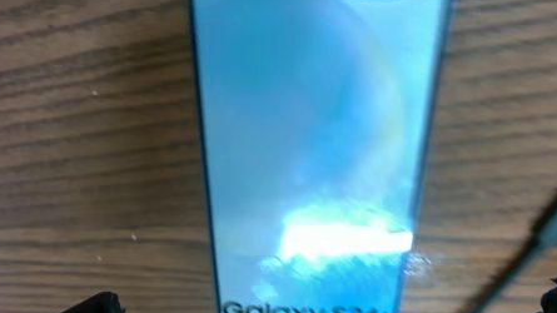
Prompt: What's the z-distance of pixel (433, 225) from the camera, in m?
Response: About 0.152 m.

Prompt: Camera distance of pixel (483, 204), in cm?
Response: It's roughly 14.6 cm from the lens.

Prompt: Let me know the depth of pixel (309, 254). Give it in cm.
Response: Estimated at 15.3 cm.

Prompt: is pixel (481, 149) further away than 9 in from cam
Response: no

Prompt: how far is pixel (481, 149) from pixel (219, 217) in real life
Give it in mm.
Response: 97 mm

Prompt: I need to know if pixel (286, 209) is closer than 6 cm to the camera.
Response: no

